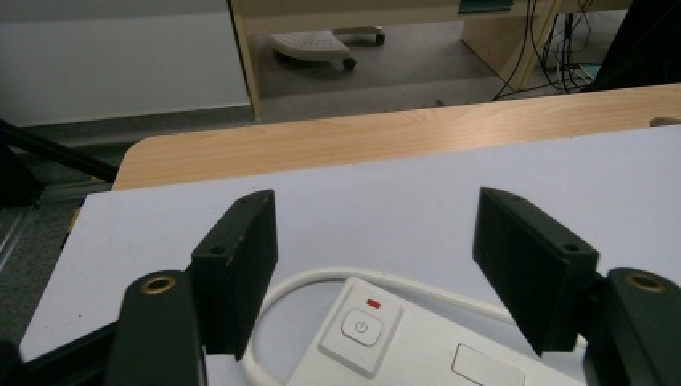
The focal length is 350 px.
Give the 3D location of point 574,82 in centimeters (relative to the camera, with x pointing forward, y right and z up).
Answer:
(155.3, 104.8, 49.6)

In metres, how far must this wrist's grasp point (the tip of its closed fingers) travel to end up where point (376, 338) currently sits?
0.08

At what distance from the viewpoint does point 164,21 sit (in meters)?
1.13

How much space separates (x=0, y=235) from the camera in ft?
3.57

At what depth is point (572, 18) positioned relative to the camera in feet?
5.35

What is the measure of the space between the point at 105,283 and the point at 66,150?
1142 mm

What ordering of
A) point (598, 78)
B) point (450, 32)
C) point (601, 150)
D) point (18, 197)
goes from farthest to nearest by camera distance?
point (450, 32) > point (598, 78) > point (18, 197) > point (601, 150)

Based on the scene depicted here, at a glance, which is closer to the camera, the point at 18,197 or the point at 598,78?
the point at 18,197

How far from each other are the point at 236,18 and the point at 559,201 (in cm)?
121.0

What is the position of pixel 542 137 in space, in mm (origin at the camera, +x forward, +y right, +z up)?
(352, 204, 57)

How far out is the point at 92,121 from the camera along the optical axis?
4.392 feet

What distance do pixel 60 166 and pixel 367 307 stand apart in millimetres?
1576

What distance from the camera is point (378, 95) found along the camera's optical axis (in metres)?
1.55

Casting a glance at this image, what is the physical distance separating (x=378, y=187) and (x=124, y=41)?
126.2 cm

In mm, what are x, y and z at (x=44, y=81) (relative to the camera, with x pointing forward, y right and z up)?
(1200, -1029, 389)

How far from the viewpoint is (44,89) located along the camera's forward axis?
122.0cm

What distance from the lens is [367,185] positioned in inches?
10.69

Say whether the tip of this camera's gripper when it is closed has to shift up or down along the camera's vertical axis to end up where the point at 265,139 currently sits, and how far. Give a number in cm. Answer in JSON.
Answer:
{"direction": "up", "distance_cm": 6.1}

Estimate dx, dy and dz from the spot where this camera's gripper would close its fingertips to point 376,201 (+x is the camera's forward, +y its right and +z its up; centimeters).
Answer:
(14.7, 1.7, 0.1)

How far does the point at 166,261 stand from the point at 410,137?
0.24 m

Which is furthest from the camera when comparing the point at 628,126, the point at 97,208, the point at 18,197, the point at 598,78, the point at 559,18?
the point at 559,18

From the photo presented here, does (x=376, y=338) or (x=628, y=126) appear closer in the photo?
(x=376, y=338)

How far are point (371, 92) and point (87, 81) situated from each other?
1.10 m

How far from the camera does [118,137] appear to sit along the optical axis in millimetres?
1361

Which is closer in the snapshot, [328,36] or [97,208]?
[97,208]

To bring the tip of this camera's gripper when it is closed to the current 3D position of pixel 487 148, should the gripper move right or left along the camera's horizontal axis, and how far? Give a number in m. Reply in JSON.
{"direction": "right", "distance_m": 0.118}

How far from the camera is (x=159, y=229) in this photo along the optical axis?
23.9 cm
